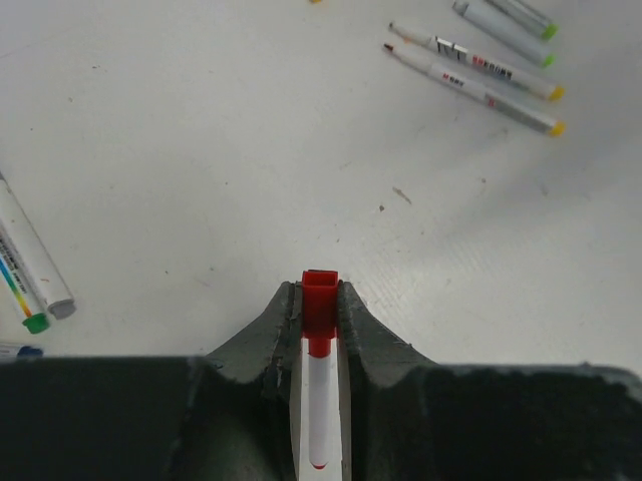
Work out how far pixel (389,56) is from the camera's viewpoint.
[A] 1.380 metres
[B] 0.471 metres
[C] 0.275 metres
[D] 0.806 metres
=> C
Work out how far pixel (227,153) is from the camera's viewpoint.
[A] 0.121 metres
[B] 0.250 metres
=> B
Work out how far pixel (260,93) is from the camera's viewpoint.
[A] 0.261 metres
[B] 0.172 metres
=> A
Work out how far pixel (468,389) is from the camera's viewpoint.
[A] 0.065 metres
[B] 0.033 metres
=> B
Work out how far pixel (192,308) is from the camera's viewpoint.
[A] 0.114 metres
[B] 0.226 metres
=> B
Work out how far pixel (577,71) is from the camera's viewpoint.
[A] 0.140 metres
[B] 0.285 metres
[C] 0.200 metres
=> B
